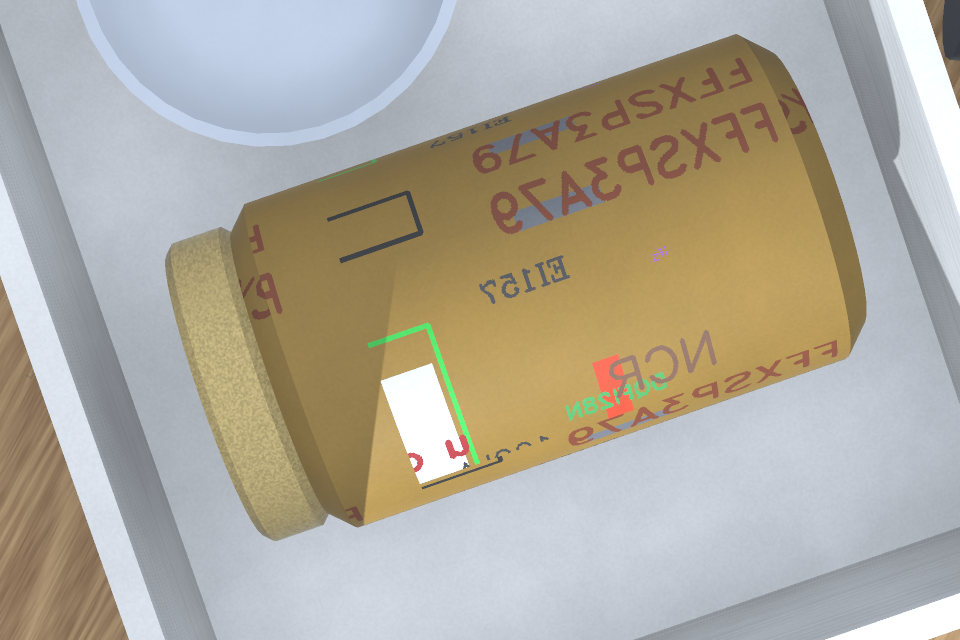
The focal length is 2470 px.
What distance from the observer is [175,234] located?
58.4 centimetres

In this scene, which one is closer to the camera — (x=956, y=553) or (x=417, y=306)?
(x=417, y=306)

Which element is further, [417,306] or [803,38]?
[803,38]

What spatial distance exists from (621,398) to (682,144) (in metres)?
0.055

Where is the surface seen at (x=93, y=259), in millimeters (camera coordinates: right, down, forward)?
(-92, -14, 584)

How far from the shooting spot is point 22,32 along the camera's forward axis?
58.2 centimetres

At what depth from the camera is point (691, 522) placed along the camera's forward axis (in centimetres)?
58.8

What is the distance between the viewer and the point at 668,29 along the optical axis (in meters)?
0.584

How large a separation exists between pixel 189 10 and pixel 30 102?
0.044 m

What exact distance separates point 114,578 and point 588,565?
0.126 meters

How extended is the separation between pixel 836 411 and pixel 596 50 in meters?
0.103

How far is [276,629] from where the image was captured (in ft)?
1.929

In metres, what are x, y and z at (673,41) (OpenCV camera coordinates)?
(0.046, -0.066, 0.584)

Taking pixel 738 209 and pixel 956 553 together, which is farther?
pixel 956 553

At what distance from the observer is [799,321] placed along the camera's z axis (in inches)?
20.47

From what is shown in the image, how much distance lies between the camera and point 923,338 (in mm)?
588

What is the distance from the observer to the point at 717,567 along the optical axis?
589mm

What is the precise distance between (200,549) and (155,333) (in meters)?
0.053

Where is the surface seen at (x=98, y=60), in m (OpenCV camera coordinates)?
(-0.090, -0.061, 0.582)

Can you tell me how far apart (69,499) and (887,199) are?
0.682ft

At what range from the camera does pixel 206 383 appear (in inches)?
20.19
